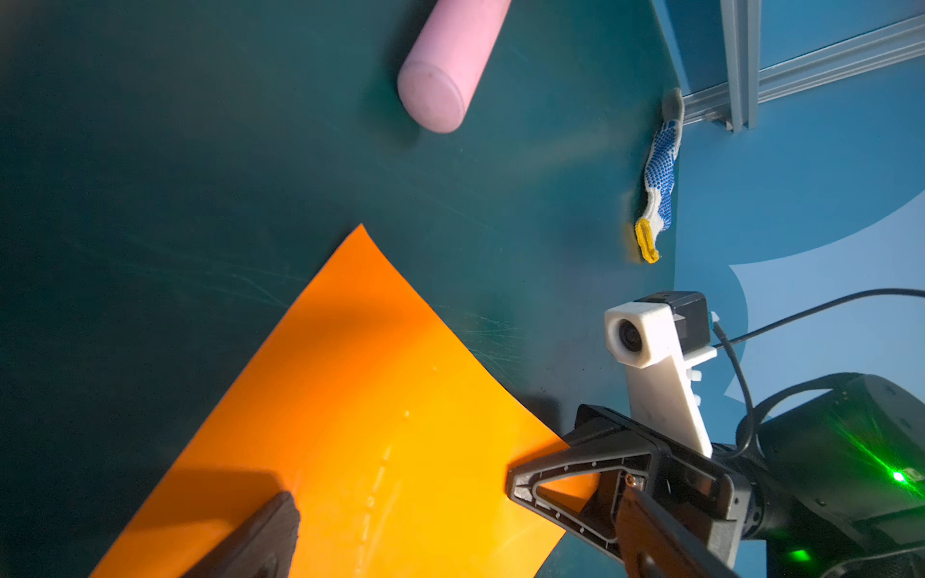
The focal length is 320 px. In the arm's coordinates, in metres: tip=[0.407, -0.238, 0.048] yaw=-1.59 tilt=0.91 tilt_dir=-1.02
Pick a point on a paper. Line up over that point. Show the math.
Paper: pixel (350, 400)
Where the gripper would land: (380, 457)
Gap right in the image ≈ -0.012 m
Gap up in the image ≈ 0.023 m
Image right, in the arm's axes = (cos(yaw), sin(yaw)) = (cos(-1.59), sin(-1.59)) = (-0.019, -1.000)
Image up, in the arm's axes = (-sin(yaw), cos(yaw)) = (1.000, -0.019)
Move = gap right * image right + gap up * image up = -0.012 * (-0.019, -1.000) + 0.023 * (1.000, -0.019) = (0.023, 0.012) m
Goal = tip + move = (0.407, -0.238) + (0.023, 0.012) = (0.430, -0.226) m
Length of the move = sqrt(0.023^2 + 0.012^2) = 0.026 m
Lined up before moving (within 0.02 m)? 0.026 >= 0.02, so no
